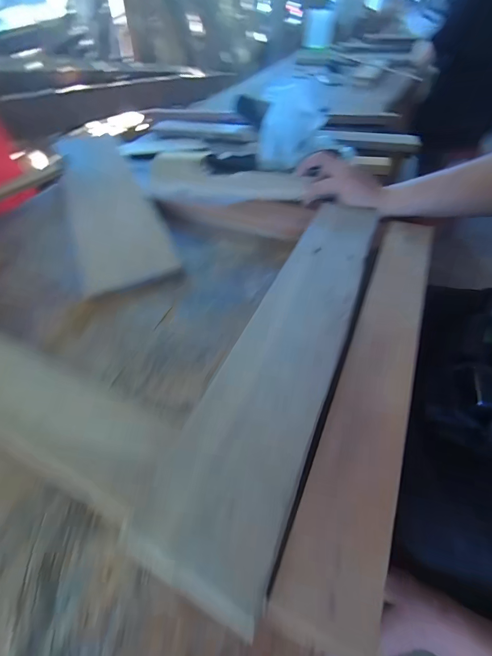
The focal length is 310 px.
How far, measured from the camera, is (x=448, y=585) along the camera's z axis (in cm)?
33.4

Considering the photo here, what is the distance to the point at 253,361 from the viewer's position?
27.3 centimetres

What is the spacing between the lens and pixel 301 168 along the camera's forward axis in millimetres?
518

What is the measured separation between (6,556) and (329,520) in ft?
0.757

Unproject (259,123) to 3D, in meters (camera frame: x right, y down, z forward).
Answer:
(0.034, -0.523, 0.801)

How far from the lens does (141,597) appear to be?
0.683 ft

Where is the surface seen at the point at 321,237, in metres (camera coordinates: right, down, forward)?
(0.102, -0.122, 0.420)

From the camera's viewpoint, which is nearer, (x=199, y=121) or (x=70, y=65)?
(x=199, y=121)

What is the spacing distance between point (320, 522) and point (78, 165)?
0.654 m

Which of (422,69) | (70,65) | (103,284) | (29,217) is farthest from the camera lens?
(70,65)

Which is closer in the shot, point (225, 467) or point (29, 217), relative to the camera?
point (225, 467)

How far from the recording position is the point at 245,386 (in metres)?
0.263

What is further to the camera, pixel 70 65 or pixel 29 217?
pixel 70 65

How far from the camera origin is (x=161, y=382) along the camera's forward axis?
0.320m

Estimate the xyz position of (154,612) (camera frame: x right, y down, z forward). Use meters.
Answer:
(-0.059, 0.184, 0.202)

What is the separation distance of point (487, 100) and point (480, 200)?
5.390ft

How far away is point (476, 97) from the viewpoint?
1.477m

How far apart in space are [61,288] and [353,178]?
0.462 metres

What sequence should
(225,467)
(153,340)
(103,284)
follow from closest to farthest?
(225,467)
(153,340)
(103,284)

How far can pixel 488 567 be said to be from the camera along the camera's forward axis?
335mm

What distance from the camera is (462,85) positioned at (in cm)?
143.6

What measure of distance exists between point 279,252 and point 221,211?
0.433 feet

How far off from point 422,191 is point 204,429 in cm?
45.1
